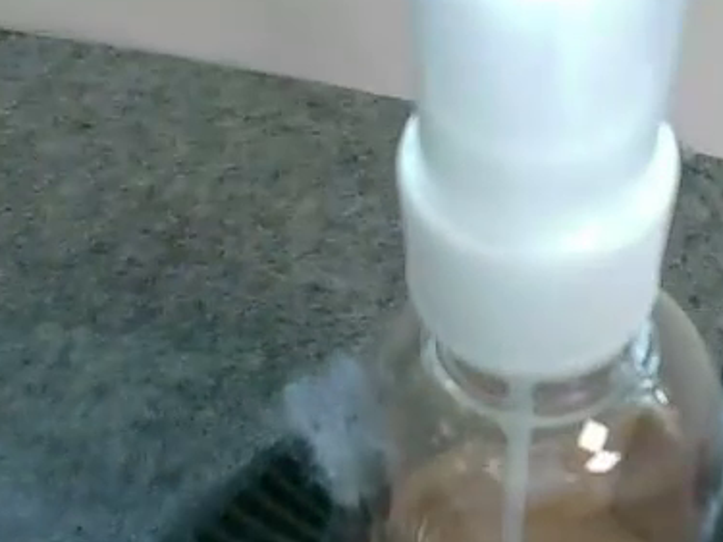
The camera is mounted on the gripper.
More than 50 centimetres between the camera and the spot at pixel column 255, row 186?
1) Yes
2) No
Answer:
2
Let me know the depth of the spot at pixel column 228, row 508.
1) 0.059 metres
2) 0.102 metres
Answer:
2
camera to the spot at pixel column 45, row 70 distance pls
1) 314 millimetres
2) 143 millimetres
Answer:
1
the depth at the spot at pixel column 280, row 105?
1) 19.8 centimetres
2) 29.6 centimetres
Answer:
2
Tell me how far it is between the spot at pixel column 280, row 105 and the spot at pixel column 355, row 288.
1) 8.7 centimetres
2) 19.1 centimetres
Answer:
1
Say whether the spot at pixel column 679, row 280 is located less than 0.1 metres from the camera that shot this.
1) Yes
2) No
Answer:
2
